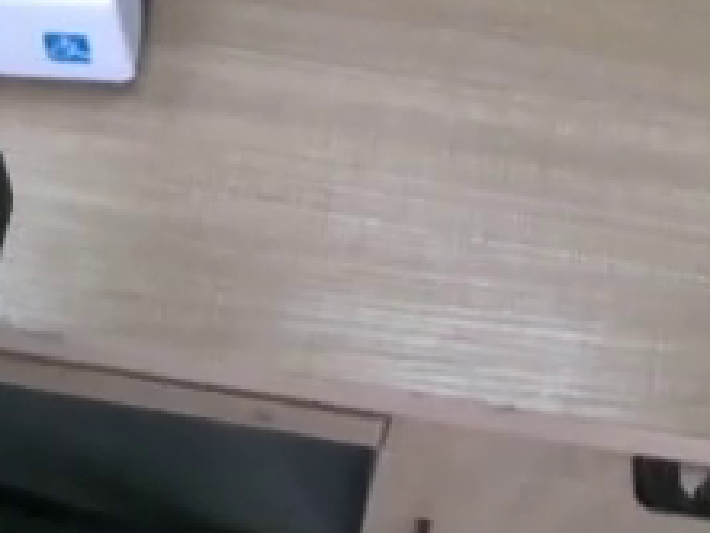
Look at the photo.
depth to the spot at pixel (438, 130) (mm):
418
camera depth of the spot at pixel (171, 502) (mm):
1062
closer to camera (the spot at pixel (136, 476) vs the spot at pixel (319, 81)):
spot at pixel (319, 81)
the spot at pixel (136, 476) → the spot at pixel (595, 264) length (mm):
770
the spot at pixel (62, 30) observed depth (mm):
392
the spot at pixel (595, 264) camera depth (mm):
400
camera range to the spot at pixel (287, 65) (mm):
425
